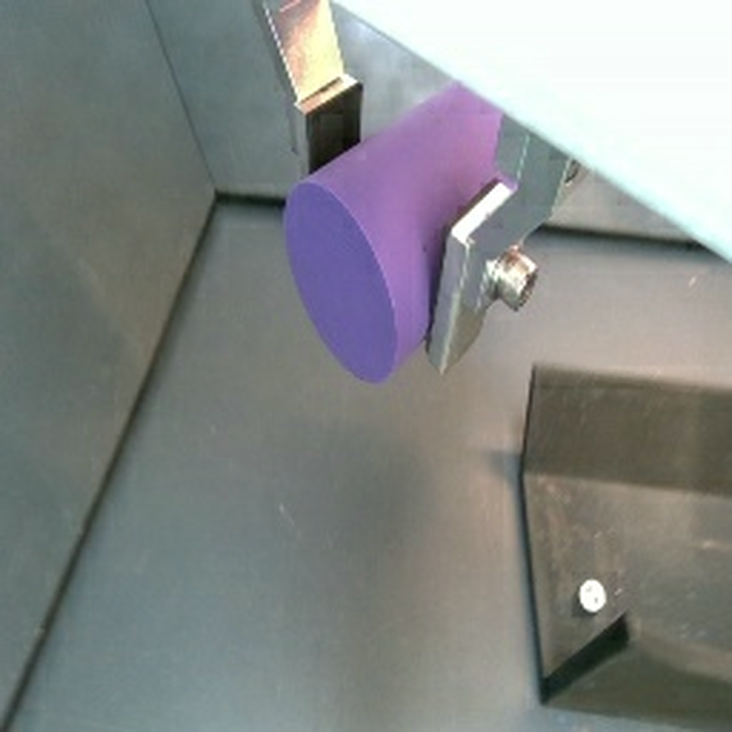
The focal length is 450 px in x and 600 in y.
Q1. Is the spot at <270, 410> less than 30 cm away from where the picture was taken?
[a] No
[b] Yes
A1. [b]

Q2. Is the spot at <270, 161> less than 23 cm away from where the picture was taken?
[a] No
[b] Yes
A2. [a]

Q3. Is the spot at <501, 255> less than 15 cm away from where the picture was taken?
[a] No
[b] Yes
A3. [b]

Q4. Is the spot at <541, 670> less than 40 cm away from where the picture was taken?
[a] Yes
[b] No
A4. [a]

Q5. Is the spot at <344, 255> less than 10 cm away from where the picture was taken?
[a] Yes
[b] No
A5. [b]

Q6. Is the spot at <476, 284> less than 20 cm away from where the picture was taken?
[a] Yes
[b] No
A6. [a]

